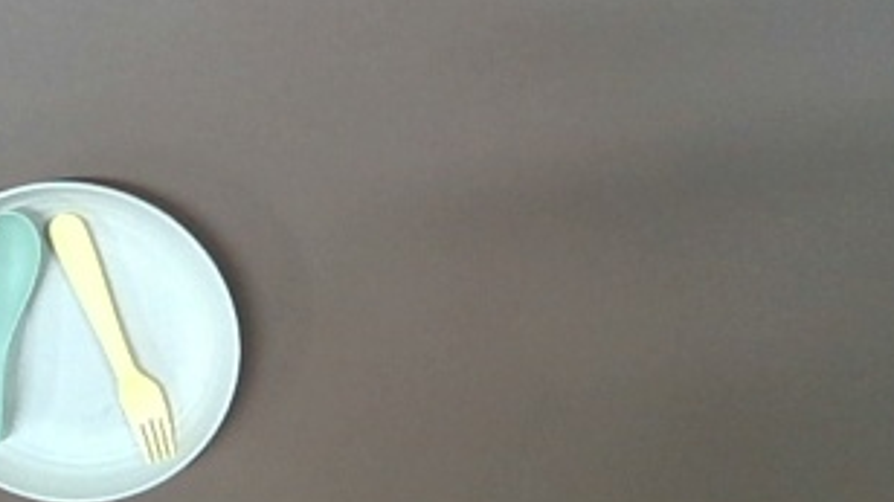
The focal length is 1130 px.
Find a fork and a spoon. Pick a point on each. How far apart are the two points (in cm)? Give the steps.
Fork: at (143, 398), depth ≈ 67.8 cm
Spoon: at (7, 242), depth ≈ 64.8 cm
Offset across the image ≈ 12.2 cm
Depth offset = 67.8 − 64.8 = 3.0 cm
Distance = √(offset across the image² + depth offset²) = √(12.2² + 3.0²) = 12.6 cm
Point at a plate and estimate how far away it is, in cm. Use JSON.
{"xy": [65, 451], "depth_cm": 69.0}
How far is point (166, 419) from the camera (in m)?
0.681
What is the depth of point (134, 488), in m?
0.677
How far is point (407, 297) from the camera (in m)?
0.674
